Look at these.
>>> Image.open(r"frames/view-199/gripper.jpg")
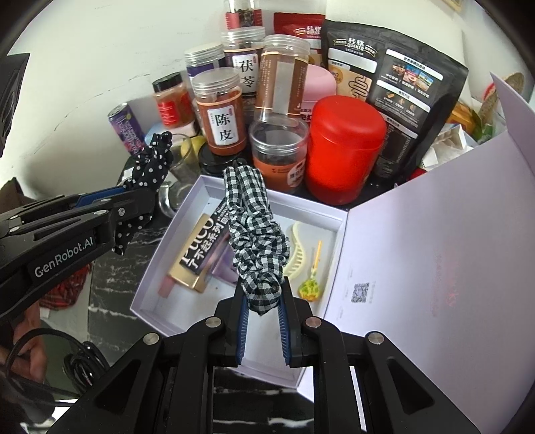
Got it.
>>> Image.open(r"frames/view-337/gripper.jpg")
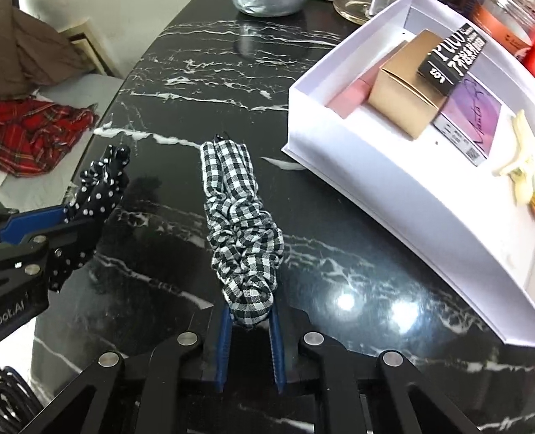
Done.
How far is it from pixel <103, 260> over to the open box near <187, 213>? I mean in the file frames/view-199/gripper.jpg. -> 210 mm
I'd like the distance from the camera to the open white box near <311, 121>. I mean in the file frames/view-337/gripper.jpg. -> 116 mm
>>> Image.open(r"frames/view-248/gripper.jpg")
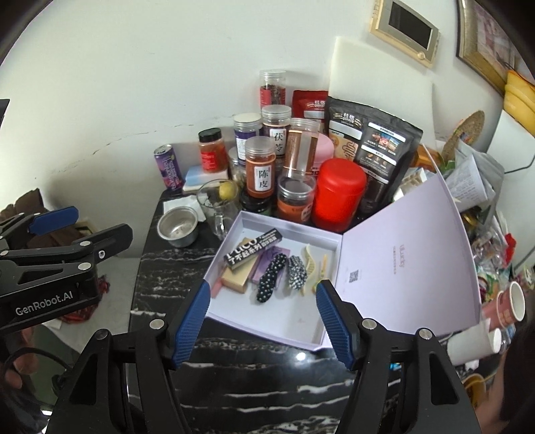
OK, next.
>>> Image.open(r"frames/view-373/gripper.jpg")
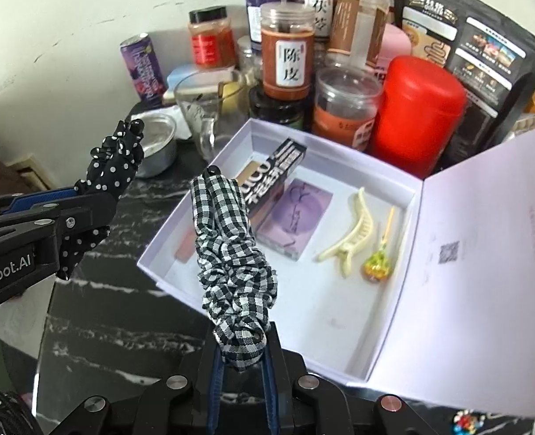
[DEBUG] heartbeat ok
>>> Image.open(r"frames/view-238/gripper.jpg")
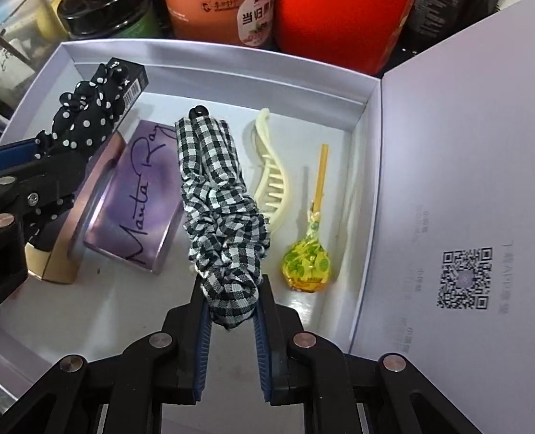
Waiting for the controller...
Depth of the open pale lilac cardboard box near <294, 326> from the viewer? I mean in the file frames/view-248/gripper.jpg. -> 335 mm
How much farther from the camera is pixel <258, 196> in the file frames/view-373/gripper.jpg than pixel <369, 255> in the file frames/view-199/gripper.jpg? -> 75 mm
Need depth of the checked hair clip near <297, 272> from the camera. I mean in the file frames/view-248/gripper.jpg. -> 348 mm
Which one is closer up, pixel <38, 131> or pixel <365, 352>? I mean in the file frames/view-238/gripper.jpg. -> pixel <365, 352>
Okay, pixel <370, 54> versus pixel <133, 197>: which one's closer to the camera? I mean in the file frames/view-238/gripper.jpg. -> pixel <133, 197>
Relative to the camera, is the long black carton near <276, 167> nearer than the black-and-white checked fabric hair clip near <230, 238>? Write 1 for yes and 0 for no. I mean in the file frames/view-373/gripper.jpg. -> 0
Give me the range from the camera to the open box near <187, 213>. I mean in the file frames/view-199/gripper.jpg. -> 291 mm
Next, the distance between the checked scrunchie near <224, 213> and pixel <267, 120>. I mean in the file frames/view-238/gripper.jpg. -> 89 mm
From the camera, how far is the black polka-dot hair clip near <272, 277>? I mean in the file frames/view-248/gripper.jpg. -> 361 mm
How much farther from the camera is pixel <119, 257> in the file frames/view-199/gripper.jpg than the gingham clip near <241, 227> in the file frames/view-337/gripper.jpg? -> 191 mm
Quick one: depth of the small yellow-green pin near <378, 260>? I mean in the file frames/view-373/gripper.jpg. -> 253 mm
